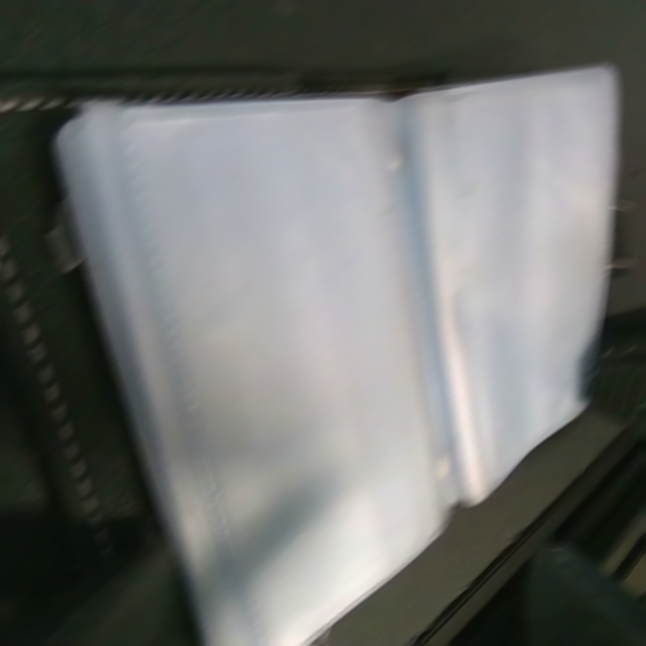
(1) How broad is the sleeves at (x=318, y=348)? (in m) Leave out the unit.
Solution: 0.095
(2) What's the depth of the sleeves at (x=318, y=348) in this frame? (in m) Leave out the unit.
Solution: 0.108
